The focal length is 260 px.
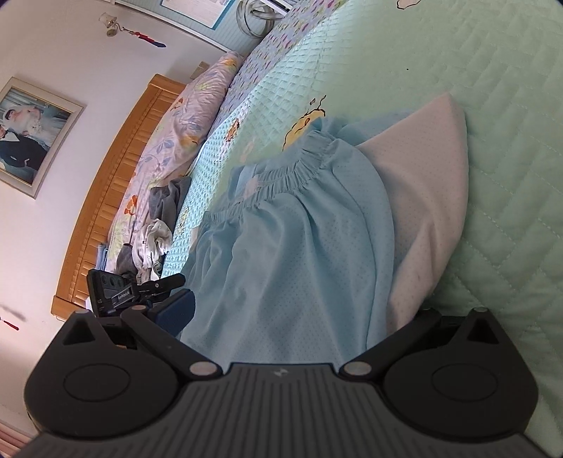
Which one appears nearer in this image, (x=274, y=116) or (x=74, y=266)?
(x=274, y=116)

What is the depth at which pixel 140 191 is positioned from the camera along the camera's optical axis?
3.265 ft

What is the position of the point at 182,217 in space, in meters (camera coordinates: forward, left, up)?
(0.738, 0.297, 0.037)

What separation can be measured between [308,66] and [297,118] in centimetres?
12.5

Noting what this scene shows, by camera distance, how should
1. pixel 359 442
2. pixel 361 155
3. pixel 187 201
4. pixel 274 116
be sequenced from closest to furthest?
pixel 359 442, pixel 361 155, pixel 274 116, pixel 187 201

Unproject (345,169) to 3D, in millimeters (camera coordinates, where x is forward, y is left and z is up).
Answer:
(159, -39, 38)

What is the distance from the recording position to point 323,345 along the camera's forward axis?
0.133 meters

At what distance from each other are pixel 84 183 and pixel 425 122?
1.802 m

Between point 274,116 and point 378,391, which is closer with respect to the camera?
point 378,391

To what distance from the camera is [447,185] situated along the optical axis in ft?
0.335

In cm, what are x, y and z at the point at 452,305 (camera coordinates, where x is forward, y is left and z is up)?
(8.9, -7.0, -3.1)

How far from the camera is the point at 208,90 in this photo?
44.72 inches

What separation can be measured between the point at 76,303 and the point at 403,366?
160.0 centimetres

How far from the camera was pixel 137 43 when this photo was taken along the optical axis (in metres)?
1.530

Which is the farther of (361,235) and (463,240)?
(361,235)

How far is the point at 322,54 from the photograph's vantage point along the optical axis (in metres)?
0.315

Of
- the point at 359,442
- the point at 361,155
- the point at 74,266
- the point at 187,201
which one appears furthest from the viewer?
the point at 74,266

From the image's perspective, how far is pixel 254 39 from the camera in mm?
1858

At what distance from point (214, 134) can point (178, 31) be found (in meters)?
1.917

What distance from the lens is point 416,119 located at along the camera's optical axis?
12.5 cm

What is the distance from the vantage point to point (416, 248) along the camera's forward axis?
0.104 m

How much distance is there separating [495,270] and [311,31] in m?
0.524

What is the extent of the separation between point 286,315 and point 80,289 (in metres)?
1.495
